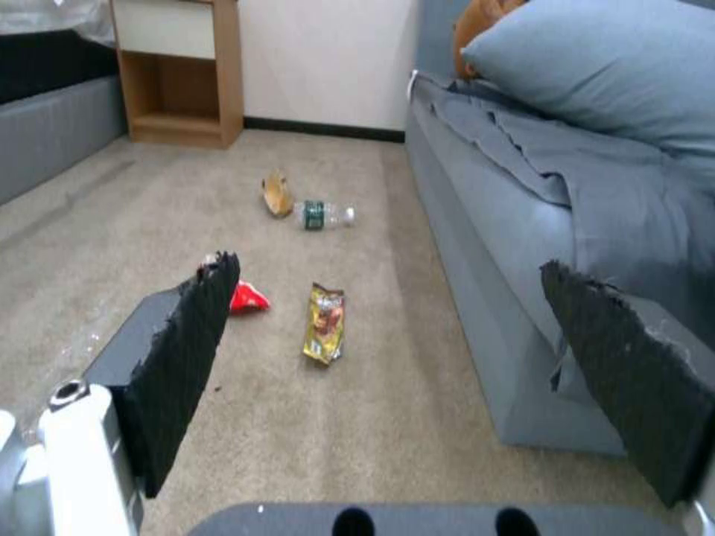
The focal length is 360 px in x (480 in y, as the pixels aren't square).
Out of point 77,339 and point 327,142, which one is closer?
point 77,339

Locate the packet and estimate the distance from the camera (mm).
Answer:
(325, 322), 767 mm

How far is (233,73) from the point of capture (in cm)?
163.7

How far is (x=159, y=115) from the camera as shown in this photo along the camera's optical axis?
1608 millimetres

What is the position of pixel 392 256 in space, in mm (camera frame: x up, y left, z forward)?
(29, -97, 1017)

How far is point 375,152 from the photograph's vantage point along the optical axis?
1703 mm

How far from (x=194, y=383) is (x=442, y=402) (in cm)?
61.8

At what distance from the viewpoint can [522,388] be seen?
21.22 inches

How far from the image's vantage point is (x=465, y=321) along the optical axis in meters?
0.769

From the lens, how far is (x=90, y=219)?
100.5cm

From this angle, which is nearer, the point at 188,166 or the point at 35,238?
the point at 35,238

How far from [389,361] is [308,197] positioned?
679 mm

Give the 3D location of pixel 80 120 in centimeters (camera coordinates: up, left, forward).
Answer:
(40.5, 99.3, 128.9)

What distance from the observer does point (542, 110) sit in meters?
0.854

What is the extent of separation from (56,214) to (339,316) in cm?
86.2

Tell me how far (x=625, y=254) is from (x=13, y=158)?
1.450 meters

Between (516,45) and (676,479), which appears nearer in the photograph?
(676,479)

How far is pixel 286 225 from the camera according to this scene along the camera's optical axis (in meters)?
1.095
